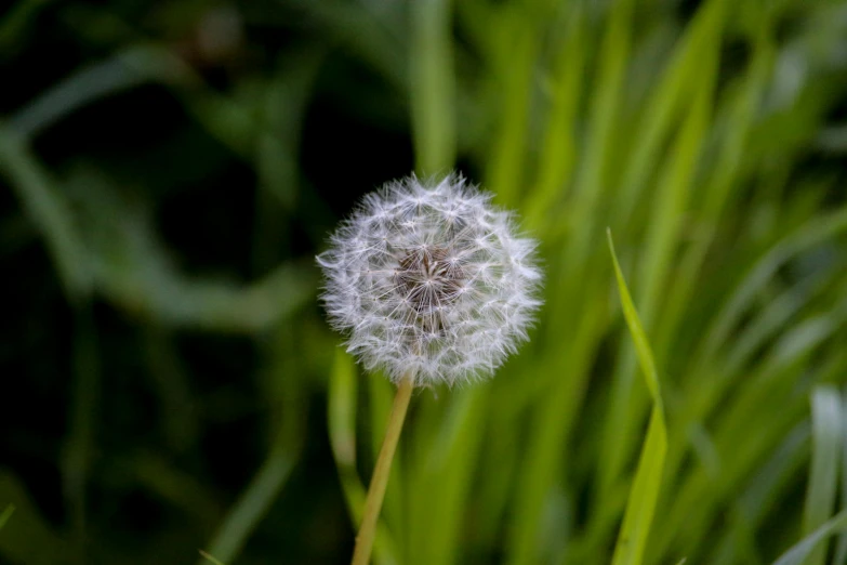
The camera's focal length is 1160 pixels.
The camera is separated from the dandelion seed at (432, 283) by 21 cm.
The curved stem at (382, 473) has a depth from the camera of 21 cm.
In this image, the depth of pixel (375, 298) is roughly 22 cm.
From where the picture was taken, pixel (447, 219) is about 24 cm away.
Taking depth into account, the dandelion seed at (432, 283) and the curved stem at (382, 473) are 4 cm apart.
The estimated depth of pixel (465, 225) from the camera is 24 cm.
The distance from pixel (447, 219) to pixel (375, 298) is 3 cm.
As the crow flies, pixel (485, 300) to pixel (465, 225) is 2 cm.
